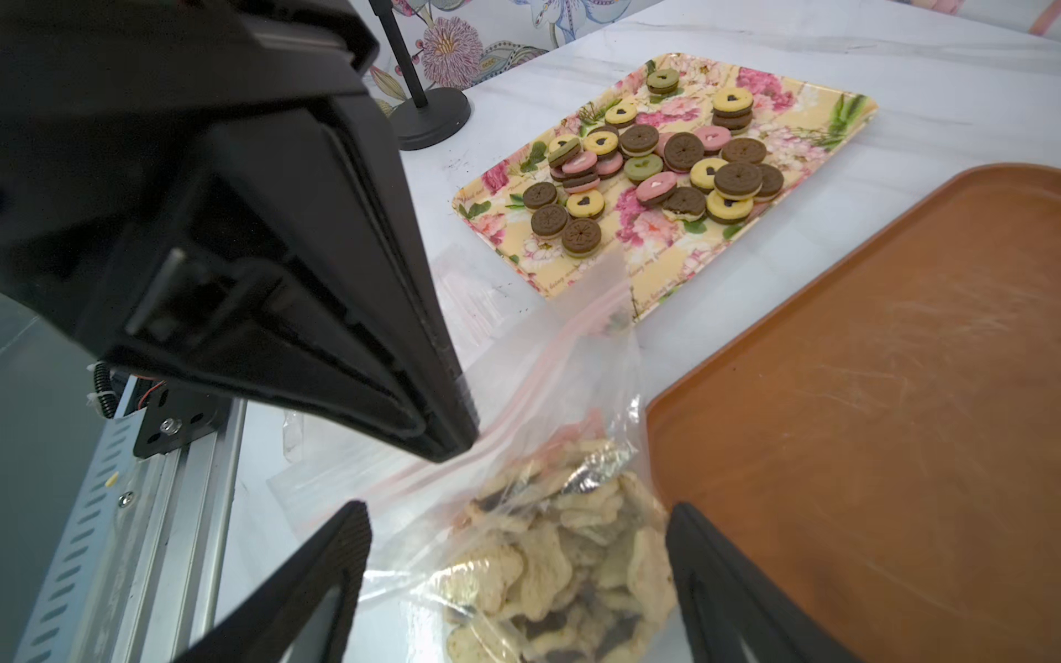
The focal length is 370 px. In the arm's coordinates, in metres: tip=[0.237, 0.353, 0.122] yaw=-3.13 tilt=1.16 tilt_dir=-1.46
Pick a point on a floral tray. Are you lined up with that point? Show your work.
Floral tray: at (804, 114)
Going straight down, the gripper lands at: (553, 565)
Offset right in the image ≈ 0.228 m
Offset up in the image ≈ 0.302 m
Image right, in the arm's axes = (cos(yaw), sin(yaw)) = (cos(-3.13), sin(-3.13)) = (-1.000, -0.012)
Image up, in the arm's axes = (-sin(yaw), cos(yaw)) = (0.012, -1.000)
Move = offset right × image right + offset up × image up = 0.228 × (-1.000, -0.012) + 0.302 × (0.012, -1.000) = (-0.224, -0.305) m
Goal = tip + move = (0.237, 0.353) + (-0.224, -0.305) = (0.013, 0.048) m
Length of the move = √((-0.224)² + (-0.305)²) = 0.378 m
Lined up (within 0.02 m)? 0.378 ≥ 0.02, so no
